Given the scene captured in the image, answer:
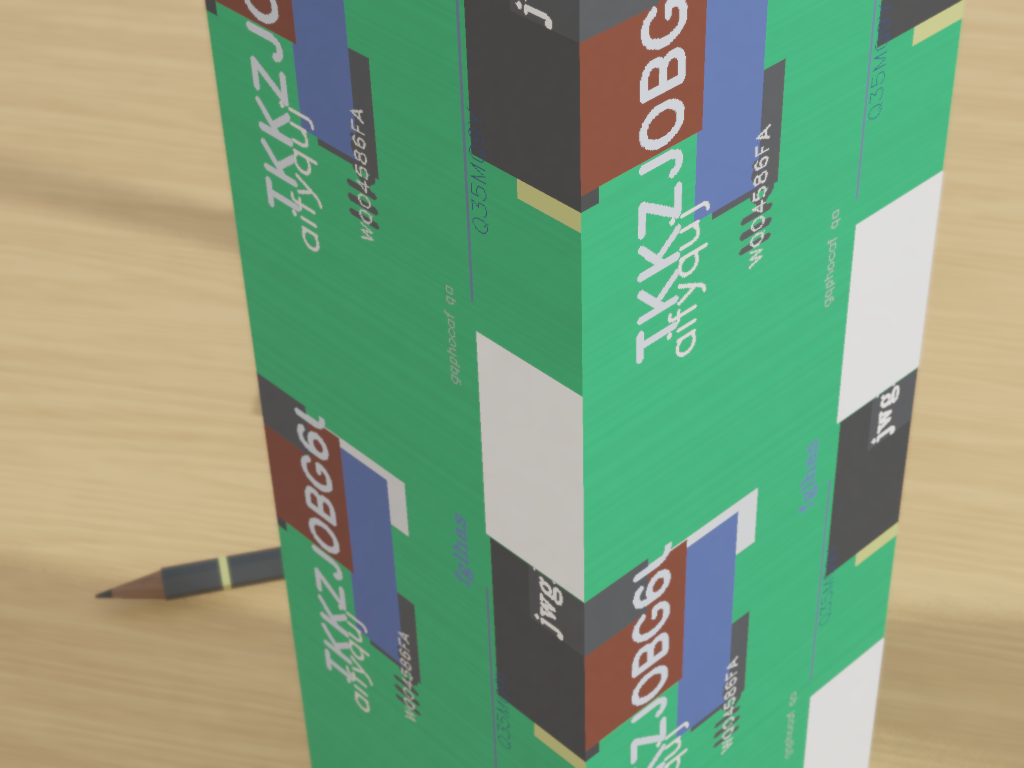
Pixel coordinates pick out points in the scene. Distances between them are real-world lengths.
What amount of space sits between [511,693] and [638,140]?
0.100 metres

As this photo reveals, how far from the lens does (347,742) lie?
346mm

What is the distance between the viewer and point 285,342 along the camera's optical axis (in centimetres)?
29.4

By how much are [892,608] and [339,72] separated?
236 millimetres

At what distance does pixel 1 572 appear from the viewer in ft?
1.498

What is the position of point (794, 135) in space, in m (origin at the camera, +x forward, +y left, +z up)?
(0.249, -0.036, 0.032)

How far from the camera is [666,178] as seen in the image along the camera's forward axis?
0.767 feet

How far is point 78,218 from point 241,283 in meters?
0.063

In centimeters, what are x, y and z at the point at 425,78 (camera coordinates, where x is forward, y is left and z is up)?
(23.6, 1.0, 3.7)

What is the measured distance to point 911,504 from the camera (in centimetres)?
46.6

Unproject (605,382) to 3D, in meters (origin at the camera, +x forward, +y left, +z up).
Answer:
(0.244, -0.012, 0.000)

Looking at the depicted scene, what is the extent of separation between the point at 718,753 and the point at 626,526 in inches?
2.65

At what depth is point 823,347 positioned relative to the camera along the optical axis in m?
0.279

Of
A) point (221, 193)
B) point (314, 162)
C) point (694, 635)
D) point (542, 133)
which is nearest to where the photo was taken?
point (542, 133)

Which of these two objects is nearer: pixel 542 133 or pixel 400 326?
pixel 542 133

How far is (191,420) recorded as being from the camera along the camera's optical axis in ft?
1.637

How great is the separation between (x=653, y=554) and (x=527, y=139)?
0.233 ft

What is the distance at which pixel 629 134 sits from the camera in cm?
22.5

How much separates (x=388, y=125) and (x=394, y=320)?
32mm

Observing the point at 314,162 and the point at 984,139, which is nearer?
the point at 314,162

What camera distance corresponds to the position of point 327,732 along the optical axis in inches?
13.81

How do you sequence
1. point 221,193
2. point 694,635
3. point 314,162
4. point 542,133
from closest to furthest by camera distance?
point 542,133, point 314,162, point 694,635, point 221,193

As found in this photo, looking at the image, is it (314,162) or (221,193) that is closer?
(314,162)
